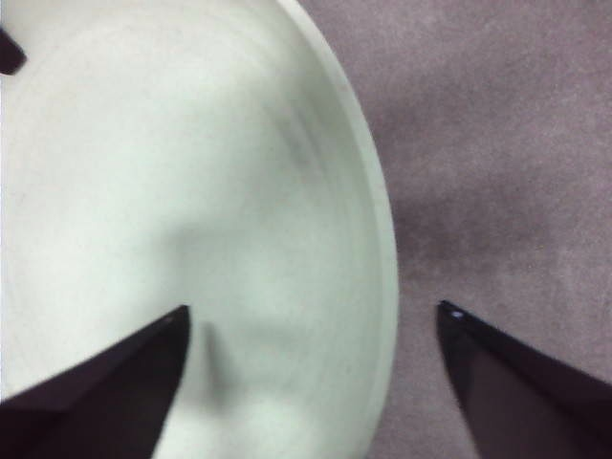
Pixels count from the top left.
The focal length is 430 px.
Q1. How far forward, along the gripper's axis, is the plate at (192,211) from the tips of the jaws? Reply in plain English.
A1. The fingertips would draw level with the plate at (192,211) after a forward move of 0.022 m.

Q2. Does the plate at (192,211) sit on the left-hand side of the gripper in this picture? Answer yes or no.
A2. yes

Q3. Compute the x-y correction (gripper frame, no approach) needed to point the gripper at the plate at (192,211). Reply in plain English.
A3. To center the plate at (192,211) on the tool axis, the gripper moves 0.040 m left and 0.027 m up.

